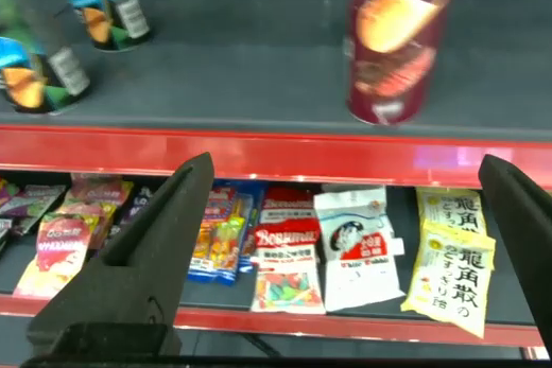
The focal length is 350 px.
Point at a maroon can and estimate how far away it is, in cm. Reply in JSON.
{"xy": [396, 12], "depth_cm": 21.8}
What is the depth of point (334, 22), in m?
0.427
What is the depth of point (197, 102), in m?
0.316
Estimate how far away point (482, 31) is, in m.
0.409
